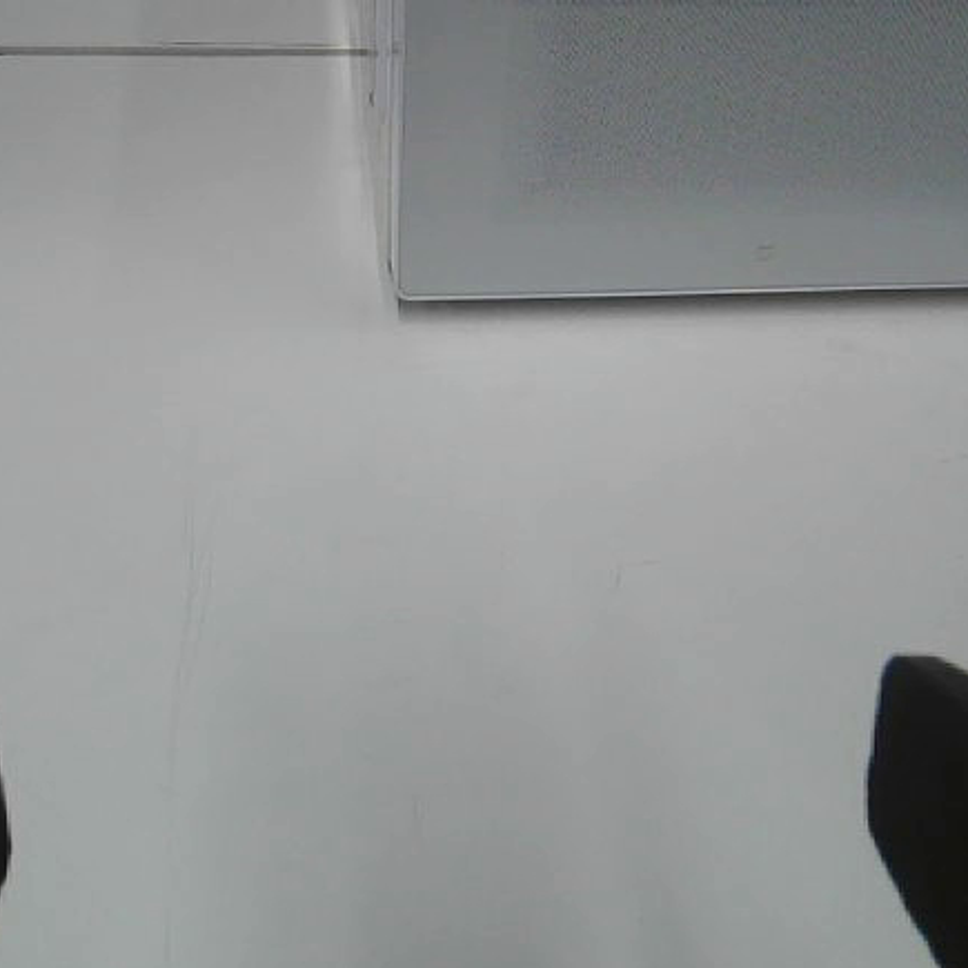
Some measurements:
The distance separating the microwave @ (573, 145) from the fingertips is 39.0 centimetres.
